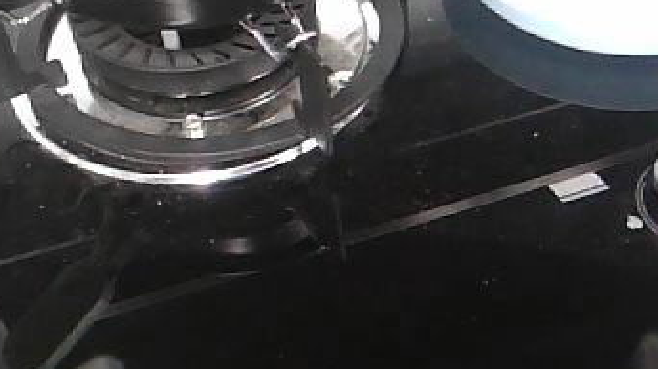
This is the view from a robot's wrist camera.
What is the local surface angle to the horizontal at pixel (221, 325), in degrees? 1
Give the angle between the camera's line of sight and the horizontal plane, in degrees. 47
